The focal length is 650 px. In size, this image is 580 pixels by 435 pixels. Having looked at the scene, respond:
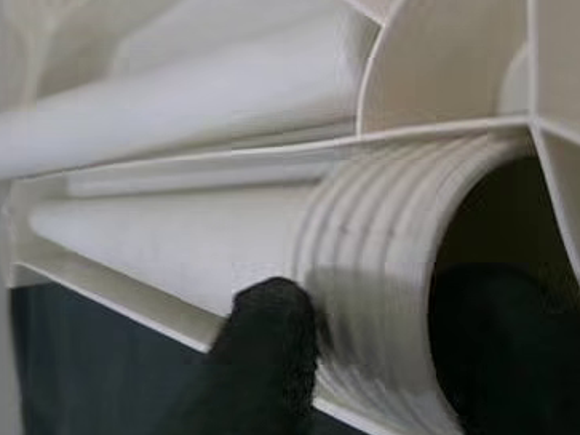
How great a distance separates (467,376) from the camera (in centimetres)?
7.8

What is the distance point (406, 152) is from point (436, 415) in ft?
0.13

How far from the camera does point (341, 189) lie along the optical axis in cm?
9.9

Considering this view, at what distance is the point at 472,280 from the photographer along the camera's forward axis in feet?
0.27

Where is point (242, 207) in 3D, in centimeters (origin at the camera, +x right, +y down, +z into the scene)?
(-1.1, -0.2, 14.9)

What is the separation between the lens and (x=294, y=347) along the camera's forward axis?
0.08 meters

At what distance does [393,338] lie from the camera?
8.6 centimetres

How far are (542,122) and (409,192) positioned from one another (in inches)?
0.85

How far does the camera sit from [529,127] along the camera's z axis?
88mm

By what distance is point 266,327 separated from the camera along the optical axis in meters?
0.08

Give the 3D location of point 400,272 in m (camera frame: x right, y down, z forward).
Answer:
(0.015, 0.007, 0.085)

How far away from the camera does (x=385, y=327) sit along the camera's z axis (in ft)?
0.28

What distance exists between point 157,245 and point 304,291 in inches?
3.60

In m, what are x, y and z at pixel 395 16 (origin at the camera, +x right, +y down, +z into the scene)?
(0.018, -0.034, 0.110)

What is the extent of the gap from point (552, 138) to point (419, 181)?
0.067ft

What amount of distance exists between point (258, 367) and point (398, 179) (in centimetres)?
3.5

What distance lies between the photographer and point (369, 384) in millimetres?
92

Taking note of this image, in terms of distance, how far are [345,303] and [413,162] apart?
23mm
